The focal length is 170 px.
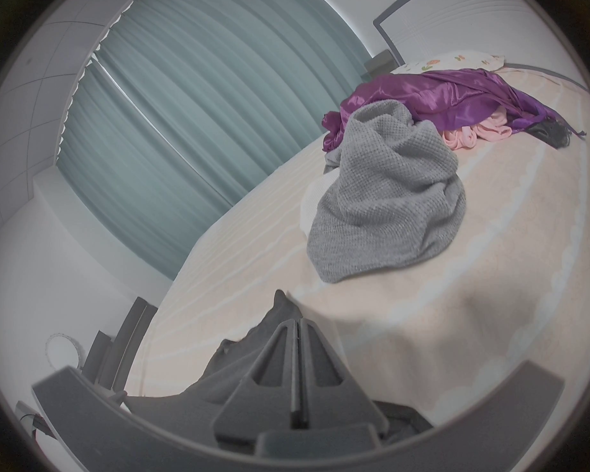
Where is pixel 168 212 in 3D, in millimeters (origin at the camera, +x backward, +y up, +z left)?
(-1470, 243, 1324)

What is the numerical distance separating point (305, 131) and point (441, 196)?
1.319 meters

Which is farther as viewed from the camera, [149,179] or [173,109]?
[149,179]

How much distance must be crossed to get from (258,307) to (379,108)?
0.286 meters

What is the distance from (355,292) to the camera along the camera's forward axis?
0.149 m

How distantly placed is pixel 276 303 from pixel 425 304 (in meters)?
0.159

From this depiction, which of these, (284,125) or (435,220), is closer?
(435,220)

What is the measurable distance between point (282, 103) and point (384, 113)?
1272 millimetres

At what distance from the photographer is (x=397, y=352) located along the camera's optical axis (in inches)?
3.63

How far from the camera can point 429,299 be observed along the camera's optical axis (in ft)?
0.333

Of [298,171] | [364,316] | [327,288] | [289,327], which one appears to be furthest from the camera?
[298,171]

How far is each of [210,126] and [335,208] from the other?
1431mm

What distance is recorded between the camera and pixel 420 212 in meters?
0.096

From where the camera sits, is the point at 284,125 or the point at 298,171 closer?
the point at 298,171

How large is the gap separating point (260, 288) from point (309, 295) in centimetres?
9.9

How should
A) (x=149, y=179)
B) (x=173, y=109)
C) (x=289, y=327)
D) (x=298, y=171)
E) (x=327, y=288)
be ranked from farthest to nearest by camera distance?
(x=149, y=179) > (x=173, y=109) > (x=298, y=171) > (x=327, y=288) > (x=289, y=327)

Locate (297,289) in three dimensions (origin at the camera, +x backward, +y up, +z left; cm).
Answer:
(-20.1, -6.6, -0.3)

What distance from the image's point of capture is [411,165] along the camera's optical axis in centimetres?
11.2

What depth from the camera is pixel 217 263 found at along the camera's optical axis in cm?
46.6

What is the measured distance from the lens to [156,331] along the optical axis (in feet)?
1.532

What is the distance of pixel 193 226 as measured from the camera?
1562 millimetres

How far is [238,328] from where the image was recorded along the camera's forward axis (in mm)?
218

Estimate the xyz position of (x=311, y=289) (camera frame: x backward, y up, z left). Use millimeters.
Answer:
(-187, -62, -19)
